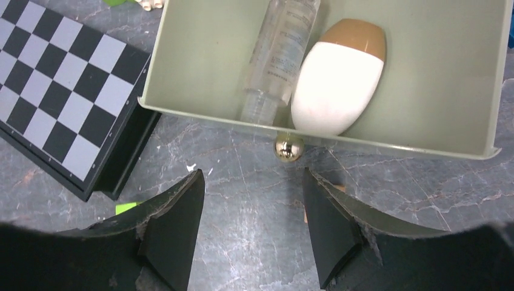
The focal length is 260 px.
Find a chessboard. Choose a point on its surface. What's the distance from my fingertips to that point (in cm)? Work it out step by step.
Where the fingertips would meet: at (252, 175), depth ≈ 15.0 cm
Chessboard: at (76, 122), depth ≈ 27.1 cm
Forward = object depth - fingertip depth = 27.1 - 15.0 = 12.1 cm
Right of the fingertips ≈ -18.6 cm
Down from the fingertips ≈ -4.1 cm
Total distance = sqrt(forward^2 + right^2 + down^2) = sqrt(12.1^2 + (-18.6)^2 + (-4.1)^2) = 22.6 cm
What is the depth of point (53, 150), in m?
0.273
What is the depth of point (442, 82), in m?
0.166
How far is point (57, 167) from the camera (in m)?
0.268
